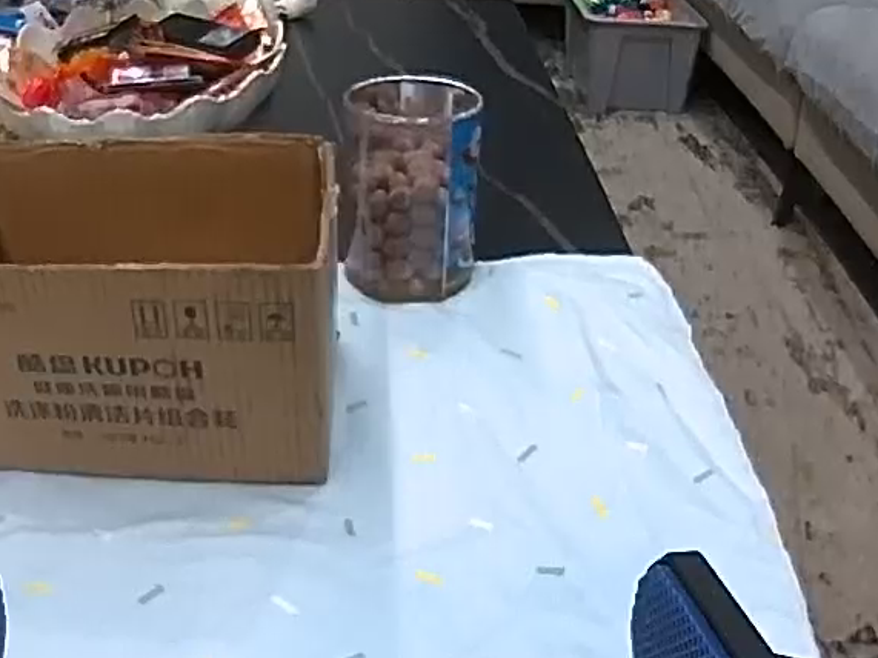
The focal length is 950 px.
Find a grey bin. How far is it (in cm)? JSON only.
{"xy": [629, 31], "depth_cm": 181.1}
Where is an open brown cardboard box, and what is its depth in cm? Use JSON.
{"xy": [137, 308], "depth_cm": 46.6}
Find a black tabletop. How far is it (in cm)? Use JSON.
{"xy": [542, 179], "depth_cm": 84.3}
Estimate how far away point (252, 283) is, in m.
0.454
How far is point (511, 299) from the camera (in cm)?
67.8
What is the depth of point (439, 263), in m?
0.666
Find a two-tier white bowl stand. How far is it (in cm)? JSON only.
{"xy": [129, 54], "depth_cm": 78.3}
